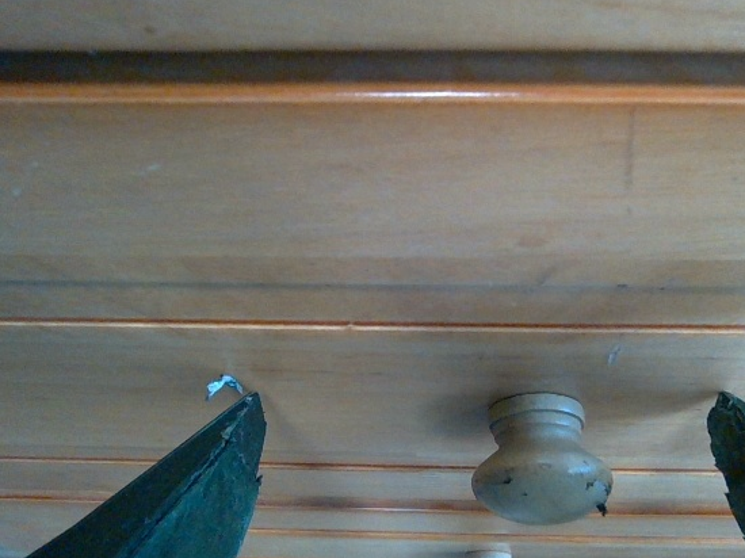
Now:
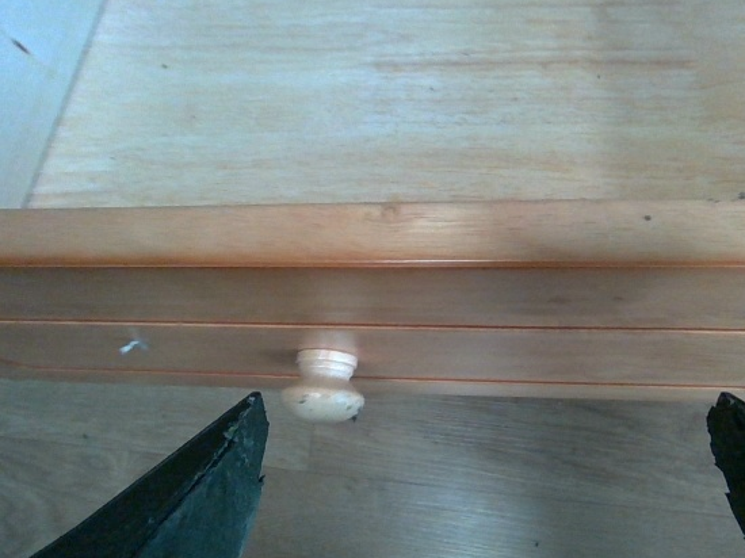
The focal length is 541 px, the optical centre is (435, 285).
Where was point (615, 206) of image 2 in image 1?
moved
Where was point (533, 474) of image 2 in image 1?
out of view
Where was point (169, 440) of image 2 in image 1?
out of view
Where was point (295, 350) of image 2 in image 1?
moved
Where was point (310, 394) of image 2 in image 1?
moved
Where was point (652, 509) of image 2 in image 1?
out of view
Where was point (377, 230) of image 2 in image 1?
moved
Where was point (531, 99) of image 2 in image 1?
out of view
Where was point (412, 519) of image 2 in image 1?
out of view
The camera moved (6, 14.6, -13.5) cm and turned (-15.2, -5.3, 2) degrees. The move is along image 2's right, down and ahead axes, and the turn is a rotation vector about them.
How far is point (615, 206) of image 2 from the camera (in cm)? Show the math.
Match in image 1: it moved, so can't triangulate
Depth by eye ≈ 10.0 cm
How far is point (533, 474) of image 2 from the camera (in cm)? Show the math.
Match in image 1: out of view, so can't triangulate
Depth by eye ≈ 45.3 cm
